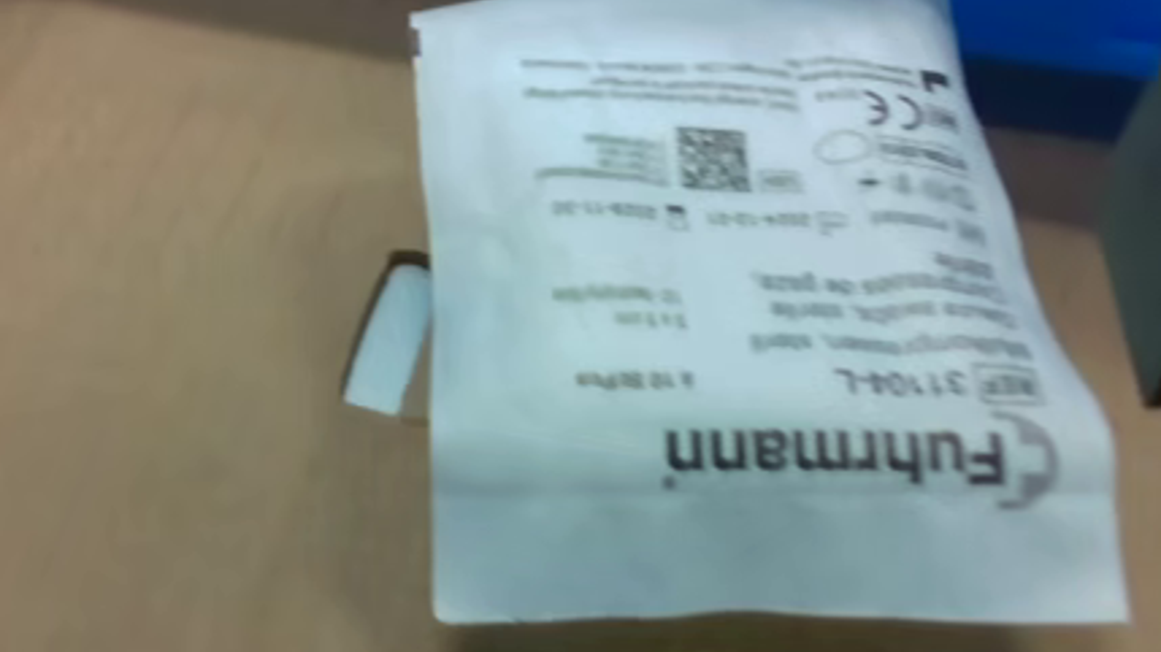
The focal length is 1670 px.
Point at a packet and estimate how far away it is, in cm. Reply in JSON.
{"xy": [753, 307], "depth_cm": 17.8}
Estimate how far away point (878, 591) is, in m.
0.172
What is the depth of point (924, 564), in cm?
17.2
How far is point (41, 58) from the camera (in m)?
0.239
